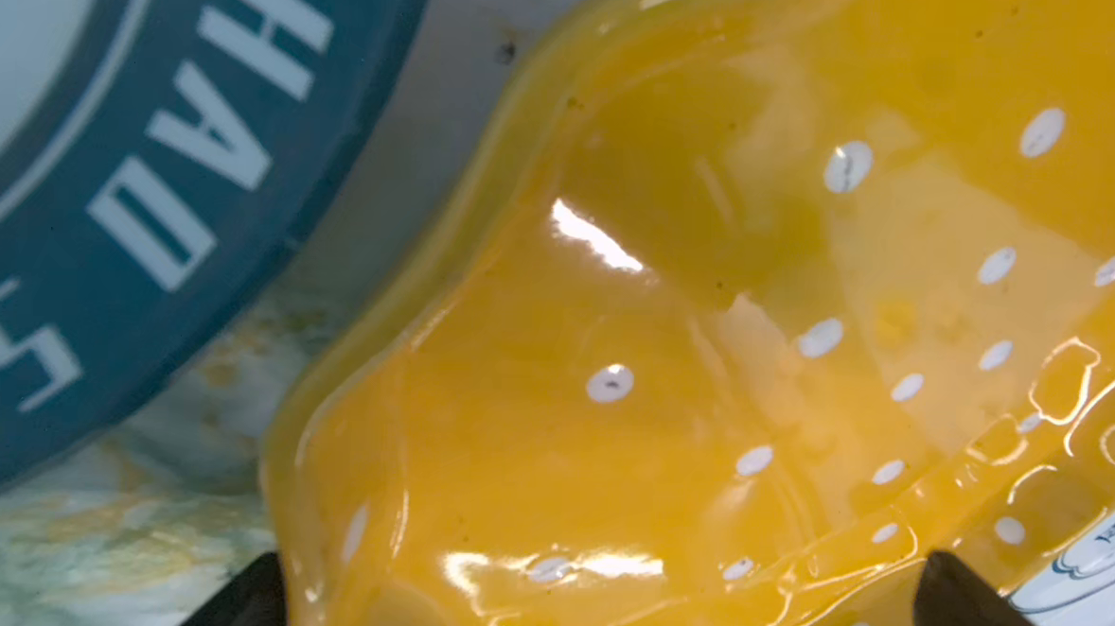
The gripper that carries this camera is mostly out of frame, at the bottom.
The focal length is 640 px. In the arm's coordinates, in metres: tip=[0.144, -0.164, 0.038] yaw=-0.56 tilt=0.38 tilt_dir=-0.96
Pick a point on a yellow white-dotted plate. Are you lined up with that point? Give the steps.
Yellow white-dotted plate: pixel (899, 204)
Where the gripper would land: (558, 485)
Error right in the picture ≈ 0.059 m
Error up in the picture ≈ 0.040 m
Picture right, in the arm's axes = (cos(yaw), sin(yaw)) = (cos(-0.56), sin(-0.56)) = (0.847, -0.531)
Picture up, in the arm's axes = (-sin(yaw), cos(yaw)) = (0.531, 0.847)
Move = error right * picture right + error up * picture up = 0.059 * (0.847, -0.531) + 0.040 * (0.531, 0.847) = (0.071, 0.003) m
Goal = tip + move = (0.144, -0.164) + (0.071, 0.003) = (0.215, -0.161) m
Distance to move = sqrt(0.071^2 + 0.003^2) = 0.071 m
Lined up (within 0.02 m)? 0.071 >= 0.02, so no
